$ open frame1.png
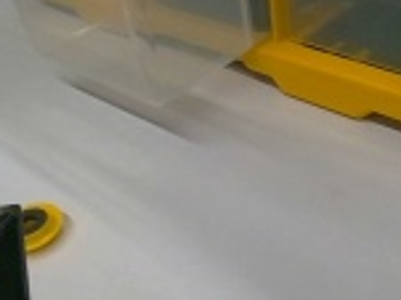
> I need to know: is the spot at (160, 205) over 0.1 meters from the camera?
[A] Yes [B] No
A
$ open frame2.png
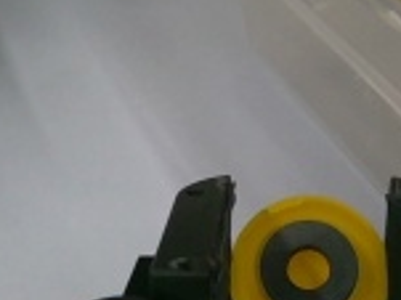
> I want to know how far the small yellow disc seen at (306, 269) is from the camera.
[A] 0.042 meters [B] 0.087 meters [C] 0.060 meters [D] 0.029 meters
B
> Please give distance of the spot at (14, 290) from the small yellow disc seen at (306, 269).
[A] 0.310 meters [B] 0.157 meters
B
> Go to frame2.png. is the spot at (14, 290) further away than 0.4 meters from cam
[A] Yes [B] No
B
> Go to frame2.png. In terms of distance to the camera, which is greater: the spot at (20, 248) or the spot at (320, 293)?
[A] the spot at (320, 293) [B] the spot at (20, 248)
B
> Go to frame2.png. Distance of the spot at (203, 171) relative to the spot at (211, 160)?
0.006 meters.
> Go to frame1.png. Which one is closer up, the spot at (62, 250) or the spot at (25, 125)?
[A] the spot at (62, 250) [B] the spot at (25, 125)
A
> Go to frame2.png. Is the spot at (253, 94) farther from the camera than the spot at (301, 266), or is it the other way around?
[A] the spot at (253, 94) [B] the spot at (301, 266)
A
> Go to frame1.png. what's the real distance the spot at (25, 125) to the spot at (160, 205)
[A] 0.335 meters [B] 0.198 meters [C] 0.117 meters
C
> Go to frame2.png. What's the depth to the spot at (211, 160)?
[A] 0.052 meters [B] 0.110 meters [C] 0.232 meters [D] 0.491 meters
C
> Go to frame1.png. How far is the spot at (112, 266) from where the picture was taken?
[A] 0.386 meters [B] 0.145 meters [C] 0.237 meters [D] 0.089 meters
C
